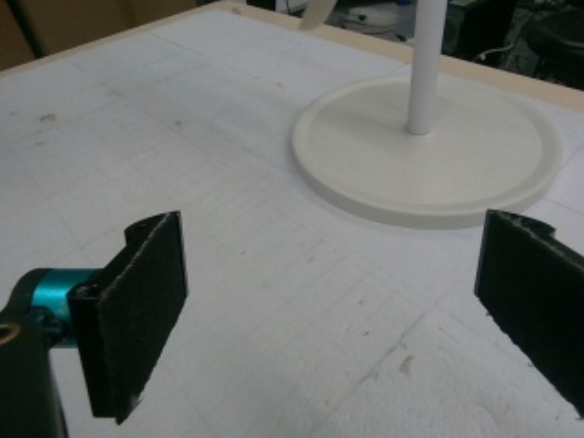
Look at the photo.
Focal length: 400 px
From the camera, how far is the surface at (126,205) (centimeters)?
The depth is 30.3 centimeters.
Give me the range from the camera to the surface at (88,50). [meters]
Its depth is about 0.573 meters.
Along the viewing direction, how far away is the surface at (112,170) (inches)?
13.4 inches, roughly.
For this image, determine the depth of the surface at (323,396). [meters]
The camera is 0.186 meters from the surface at (323,396).
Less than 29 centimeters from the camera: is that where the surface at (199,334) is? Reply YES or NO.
YES
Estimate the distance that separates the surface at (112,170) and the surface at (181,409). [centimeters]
Looks like 22.6 centimeters.
